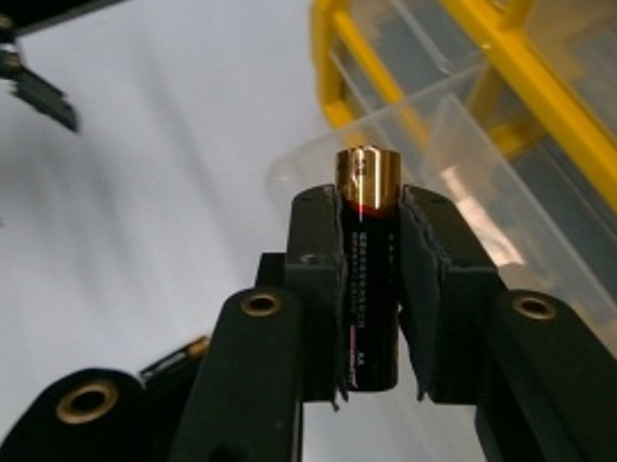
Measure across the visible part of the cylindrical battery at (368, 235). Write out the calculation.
True size ≈ 4.5 cm
Endpoints: (368, 146), (368, 390)
Apparent size = 390 - 146 = 244 px
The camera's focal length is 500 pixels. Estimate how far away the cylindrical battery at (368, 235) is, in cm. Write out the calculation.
Distance = focal length × true size / apparent size = 500 × 4.5 / 244 = 9.2 cm
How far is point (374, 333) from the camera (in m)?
0.09
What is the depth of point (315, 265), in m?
0.07
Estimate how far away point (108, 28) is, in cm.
46.3
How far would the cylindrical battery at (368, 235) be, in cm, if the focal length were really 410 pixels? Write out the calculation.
Distance = focal length × true size / apparent size = 410 × 4.5 / 244 = 7.6 cm
